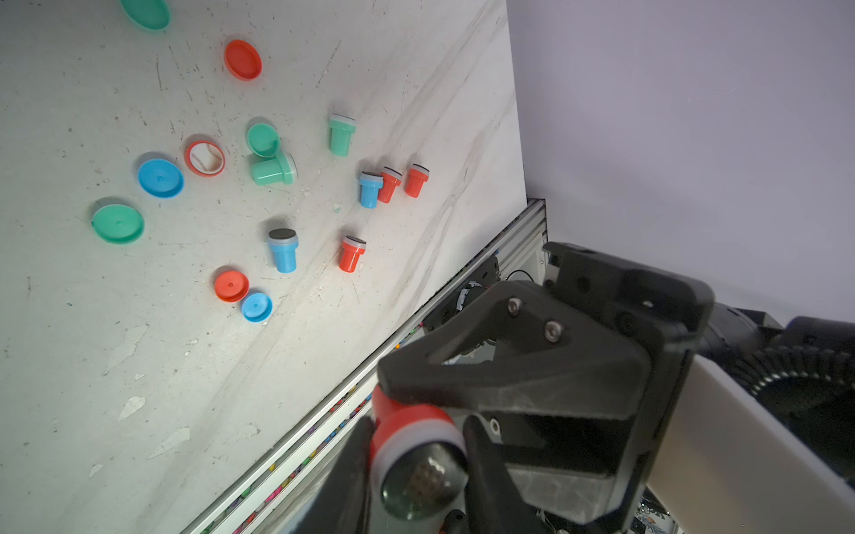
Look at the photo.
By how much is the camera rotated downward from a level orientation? Approximately 43 deg
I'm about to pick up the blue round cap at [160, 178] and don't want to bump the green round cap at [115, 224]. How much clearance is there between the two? Approximately 0.6 inches
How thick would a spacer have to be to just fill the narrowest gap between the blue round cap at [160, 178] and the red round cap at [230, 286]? Approximately 2.7 inches
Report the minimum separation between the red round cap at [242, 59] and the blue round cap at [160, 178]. Approximately 3.4 inches
